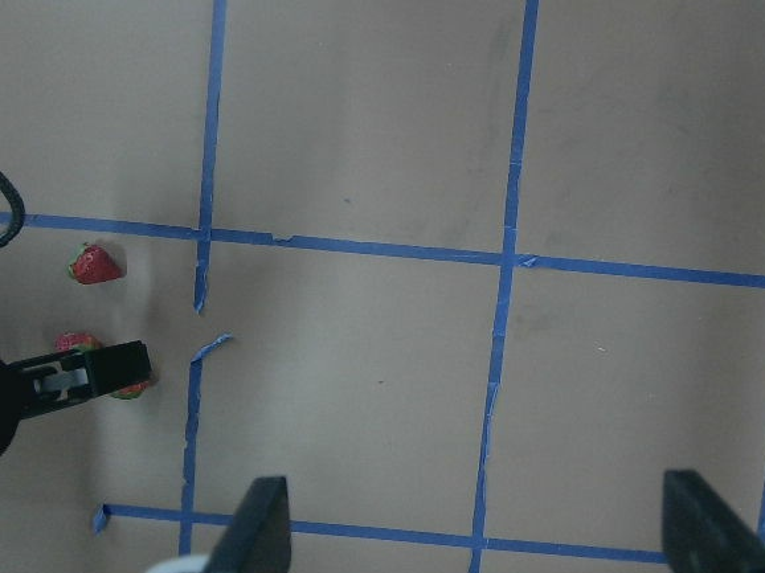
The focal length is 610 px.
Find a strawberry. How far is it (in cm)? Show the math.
Location: (93, 267)
Edge pixels: (78, 253), (106, 281)
Span in the image = √((106 − 78)² + (281 − 253)²) = 40 px
Real span ≈ 2.9 cm
Depth = focal length × real span ÷ span in the image = 610 × 2.9 ÷ 40 = 44.2 cm
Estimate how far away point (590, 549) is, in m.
0.512
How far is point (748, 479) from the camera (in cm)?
50.7
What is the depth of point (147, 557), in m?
0.514
